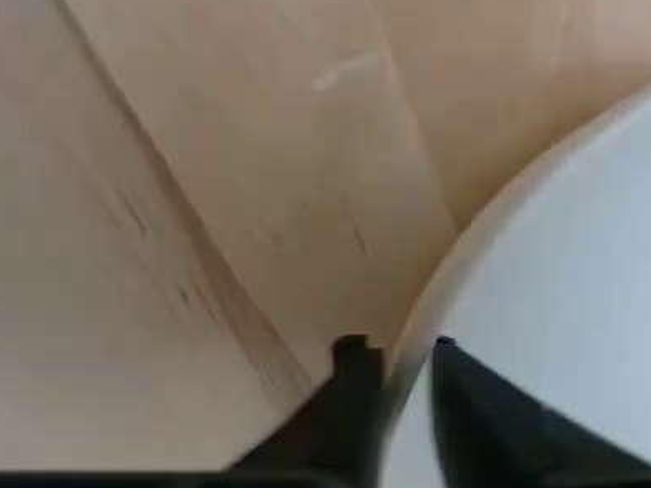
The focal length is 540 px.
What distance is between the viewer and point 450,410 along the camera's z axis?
87 millimetres

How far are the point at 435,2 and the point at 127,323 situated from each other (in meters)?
0.087

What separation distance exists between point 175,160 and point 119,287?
0.027 meters

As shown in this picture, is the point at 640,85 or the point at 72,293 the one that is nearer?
the point at 72,293

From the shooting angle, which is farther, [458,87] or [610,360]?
[610,360]

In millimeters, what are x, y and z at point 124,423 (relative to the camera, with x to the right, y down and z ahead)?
(-42, 38, 114)

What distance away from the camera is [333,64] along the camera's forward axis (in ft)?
0.341

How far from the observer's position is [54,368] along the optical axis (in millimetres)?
106

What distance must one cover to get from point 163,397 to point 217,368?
0.48 inches

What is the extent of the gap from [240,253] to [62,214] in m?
0.032

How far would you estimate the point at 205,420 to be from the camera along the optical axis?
0.118m

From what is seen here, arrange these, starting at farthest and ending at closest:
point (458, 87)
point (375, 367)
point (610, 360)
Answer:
1. point (610, 360)
2. point (458, 87)
3. point (375, 367)

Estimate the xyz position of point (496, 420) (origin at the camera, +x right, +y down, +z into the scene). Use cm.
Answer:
(2.3, 2.3, 6.9)

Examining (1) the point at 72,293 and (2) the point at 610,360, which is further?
(2) the point at 610,360

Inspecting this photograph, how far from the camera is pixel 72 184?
97 millimetres

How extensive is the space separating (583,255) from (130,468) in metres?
0.113

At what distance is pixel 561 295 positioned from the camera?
4.99 inches

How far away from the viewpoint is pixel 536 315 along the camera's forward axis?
0.412 feet

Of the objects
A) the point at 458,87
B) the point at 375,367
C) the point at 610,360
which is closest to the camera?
the point at 375,367

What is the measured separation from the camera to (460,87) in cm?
11.3

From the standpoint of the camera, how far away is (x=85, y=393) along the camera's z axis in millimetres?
110

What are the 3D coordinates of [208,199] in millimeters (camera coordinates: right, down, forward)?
(-22, -8, 104)

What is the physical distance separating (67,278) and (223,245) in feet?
0.095
